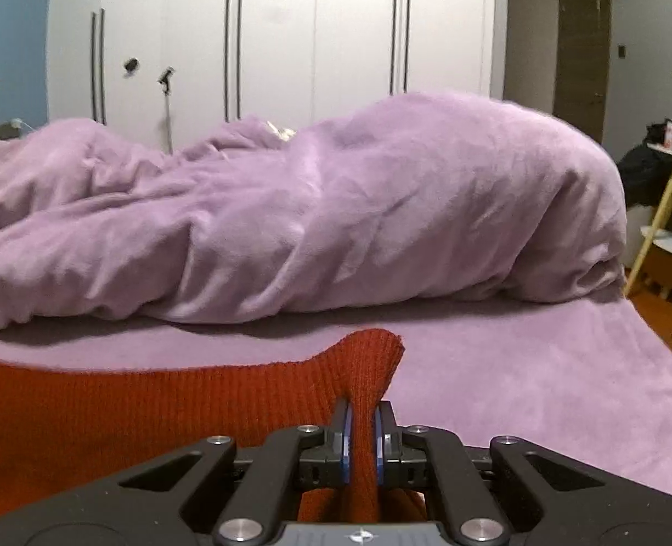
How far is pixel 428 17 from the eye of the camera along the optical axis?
1.613 meters

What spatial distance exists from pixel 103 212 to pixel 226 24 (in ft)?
5.505

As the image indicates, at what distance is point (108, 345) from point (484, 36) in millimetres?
1952

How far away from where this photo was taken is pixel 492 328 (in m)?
0.412

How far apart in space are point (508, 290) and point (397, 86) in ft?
5.206

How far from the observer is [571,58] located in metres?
2.590

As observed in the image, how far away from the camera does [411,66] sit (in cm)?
172.5

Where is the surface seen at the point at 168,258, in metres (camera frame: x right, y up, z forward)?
(-0.181, 0.018, 0.418)

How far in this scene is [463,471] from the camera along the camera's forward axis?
0.233 ft

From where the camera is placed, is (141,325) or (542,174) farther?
(141,325)

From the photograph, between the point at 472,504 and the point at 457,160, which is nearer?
the point at 472,504

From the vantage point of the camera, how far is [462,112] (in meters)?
0.431

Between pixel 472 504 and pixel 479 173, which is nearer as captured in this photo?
pixel 472 504

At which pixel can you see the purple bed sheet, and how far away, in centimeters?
[548,380], 32.7 centimeters

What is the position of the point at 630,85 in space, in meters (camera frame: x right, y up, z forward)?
(1.816, 1.252, 1.898)

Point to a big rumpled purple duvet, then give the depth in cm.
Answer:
(301, 204), 44.6 cm

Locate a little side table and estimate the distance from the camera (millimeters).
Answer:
[665,201], 1293 millimeters

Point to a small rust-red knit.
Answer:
(110, 408)

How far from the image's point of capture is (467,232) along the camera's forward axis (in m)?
0.408

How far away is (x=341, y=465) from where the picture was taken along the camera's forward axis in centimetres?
9.0

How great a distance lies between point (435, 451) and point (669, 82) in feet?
8.387
